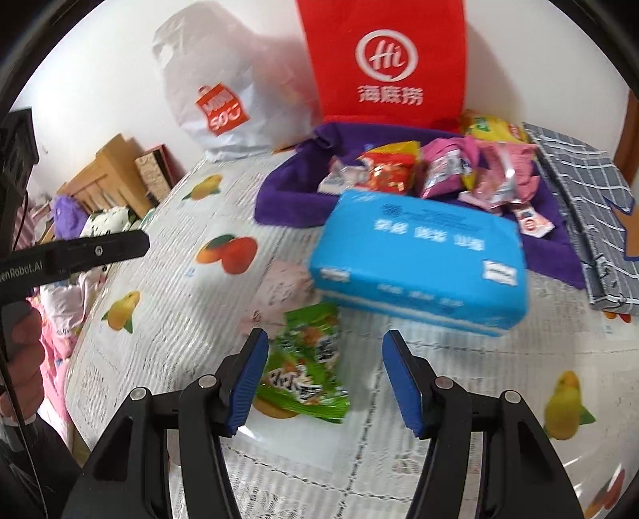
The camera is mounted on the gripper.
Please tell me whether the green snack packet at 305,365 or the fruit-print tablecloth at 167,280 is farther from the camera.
The fruit-print tablecloth lies farther out.
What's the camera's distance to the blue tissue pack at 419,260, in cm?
14.8 cm or so.
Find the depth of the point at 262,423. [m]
It's 0.150 m away.
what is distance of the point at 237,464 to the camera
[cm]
Roughly 13.3 cm.
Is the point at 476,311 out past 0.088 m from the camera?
yes
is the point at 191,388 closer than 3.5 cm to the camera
no
